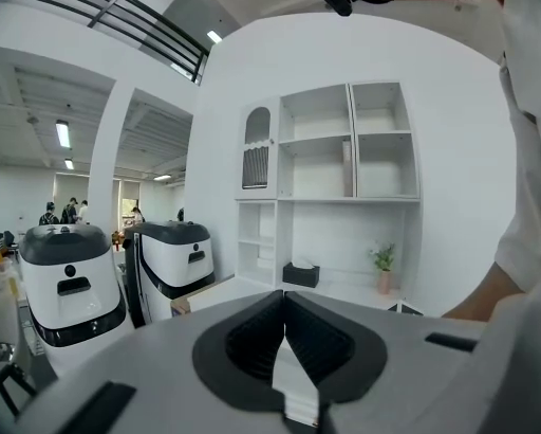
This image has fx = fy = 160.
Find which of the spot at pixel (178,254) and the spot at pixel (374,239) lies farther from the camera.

spot at pixel (178,254)

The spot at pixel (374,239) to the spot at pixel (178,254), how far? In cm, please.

121.5

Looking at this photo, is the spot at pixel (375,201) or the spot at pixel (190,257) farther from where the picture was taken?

spot at pixel (190,257)

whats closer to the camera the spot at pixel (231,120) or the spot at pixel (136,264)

spot at pixel (136,264)

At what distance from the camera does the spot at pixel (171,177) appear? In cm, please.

490.9

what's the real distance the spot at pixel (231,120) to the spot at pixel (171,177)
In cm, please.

473.3

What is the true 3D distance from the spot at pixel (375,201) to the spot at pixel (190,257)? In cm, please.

117.5

